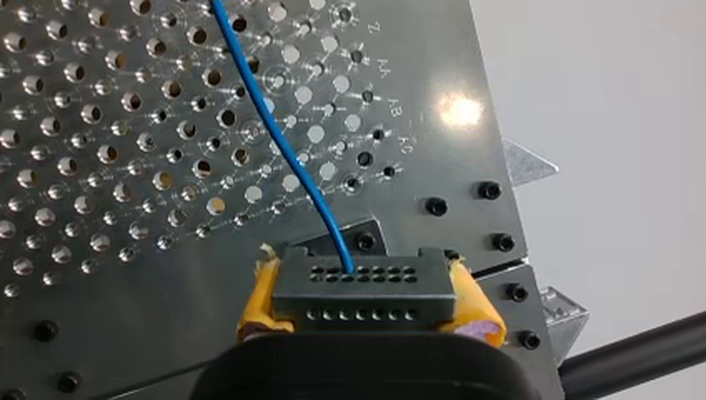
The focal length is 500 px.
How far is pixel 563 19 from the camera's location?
276 millimetres

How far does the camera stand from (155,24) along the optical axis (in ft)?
0.776

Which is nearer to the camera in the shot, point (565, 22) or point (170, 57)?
point (170, 57)

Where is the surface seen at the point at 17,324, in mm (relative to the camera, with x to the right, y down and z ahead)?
(-172, 56, 256)

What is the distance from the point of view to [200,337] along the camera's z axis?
0.876 feet

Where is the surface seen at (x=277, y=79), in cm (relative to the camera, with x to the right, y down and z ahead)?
(-3.9, -6.7, 24.9)

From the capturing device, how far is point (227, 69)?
0.798 feet

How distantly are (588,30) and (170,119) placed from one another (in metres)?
0.229

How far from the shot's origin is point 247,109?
248 mm

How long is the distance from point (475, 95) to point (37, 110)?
0.214 m

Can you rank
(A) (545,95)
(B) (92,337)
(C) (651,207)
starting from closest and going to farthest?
(B) (92,337), (A) (545,95), (C) (651,207)

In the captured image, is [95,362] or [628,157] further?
[628,157]

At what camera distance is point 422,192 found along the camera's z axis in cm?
26.5

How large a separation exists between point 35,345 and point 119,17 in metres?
0.170

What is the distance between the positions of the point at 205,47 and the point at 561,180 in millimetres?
216

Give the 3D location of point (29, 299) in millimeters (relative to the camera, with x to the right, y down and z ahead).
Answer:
(-165, 43, 255)

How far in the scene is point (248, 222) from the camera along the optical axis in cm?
25.8

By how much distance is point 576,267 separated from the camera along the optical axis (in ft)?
1.063

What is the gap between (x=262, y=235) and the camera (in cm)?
26.0

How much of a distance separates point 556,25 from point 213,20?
0.597 ft

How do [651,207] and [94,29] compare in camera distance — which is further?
[651,207]

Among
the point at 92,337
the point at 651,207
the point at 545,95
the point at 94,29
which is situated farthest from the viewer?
the point at 651,207

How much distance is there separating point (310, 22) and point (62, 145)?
5.26 inches
